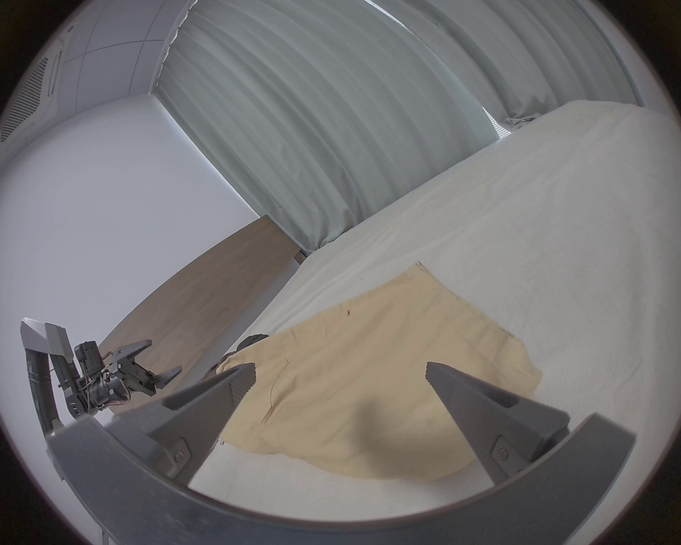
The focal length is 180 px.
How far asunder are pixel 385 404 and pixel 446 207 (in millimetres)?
455

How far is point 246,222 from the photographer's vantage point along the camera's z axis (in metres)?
1.258

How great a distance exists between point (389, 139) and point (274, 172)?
768mm

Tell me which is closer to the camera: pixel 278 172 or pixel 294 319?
pixel 294 319

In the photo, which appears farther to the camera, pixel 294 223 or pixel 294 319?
pixel 294 223

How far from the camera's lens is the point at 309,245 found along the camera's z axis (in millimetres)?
1374

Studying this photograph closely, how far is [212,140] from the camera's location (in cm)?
103.9

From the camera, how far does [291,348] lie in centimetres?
31.2

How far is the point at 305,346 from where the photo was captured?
0.296 meters

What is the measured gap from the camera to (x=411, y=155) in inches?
31.66

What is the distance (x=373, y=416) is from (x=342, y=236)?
3.547 ft

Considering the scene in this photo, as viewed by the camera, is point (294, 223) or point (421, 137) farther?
point (294, 223)

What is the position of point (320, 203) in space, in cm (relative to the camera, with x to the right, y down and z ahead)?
(-12.2, -45.5, 115.1)

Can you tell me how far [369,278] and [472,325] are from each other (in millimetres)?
262

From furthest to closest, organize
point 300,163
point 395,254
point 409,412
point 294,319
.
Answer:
point 300,163
point 294,319
point 395,254
point 409,412

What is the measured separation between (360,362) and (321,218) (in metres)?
1.111

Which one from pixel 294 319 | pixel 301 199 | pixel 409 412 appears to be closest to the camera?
pixel 409 412

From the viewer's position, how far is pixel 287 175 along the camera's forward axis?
1.098 m

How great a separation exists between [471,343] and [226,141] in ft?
5.449

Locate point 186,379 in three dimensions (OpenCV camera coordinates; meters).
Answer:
(-0.699, 0.486, 0.618)

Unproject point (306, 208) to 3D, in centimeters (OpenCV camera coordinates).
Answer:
(-22.3, -44.3, 121.1)

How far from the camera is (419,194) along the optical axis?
70.4 centimetres

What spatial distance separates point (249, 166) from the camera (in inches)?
44.14
